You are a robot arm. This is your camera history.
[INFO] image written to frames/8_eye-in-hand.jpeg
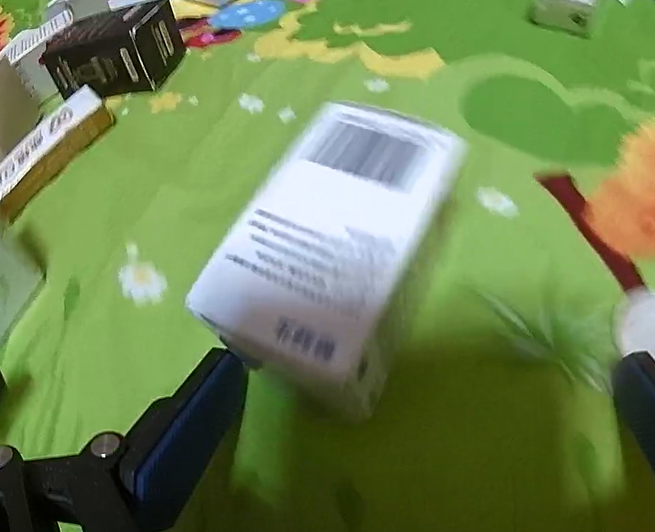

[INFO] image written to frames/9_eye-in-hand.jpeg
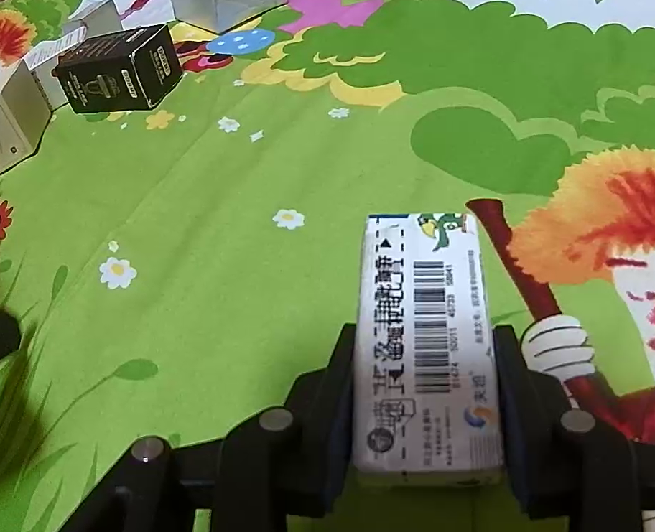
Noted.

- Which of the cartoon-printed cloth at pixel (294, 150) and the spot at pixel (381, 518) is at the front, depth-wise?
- the spot at pixel (381, 518)
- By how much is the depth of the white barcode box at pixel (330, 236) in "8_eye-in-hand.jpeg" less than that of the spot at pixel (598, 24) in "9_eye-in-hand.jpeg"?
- 10.6 centimetres
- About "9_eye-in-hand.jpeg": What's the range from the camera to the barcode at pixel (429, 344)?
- 10.0 centimetres
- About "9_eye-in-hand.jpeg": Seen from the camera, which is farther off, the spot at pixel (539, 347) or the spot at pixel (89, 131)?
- the spot at pixel (89, 131)
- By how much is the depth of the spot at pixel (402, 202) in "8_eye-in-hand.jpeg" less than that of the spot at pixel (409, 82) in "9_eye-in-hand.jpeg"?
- 11.4 centimetres
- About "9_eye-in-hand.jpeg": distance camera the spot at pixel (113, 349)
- 14.7 centimetres
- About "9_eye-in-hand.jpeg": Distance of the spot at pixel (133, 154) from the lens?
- 21.6 centimetres
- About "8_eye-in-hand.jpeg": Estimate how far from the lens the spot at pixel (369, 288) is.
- 8.5 centimetres
